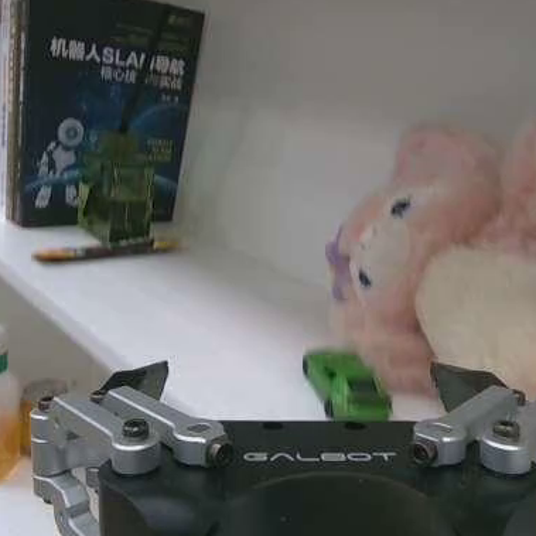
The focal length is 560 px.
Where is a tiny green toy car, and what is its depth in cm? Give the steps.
Location: (347, 385)
Edges: (322, 400), (372, 371)
Size in the image = sqrt((372 - 322)^2 + (400 - 371)^2) = 58 px
Physical size: about 3.6 cm
Depth = focal length * physical size / size in the image = 560 * 3.6 / 58 = 34.8 cm
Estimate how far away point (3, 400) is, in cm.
67.7
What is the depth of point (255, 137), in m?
0.60
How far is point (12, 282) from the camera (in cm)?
48.9
